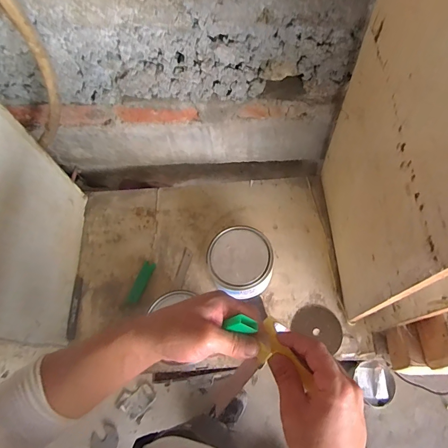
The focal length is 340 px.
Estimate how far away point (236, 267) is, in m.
0.681
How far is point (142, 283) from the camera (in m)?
0.757
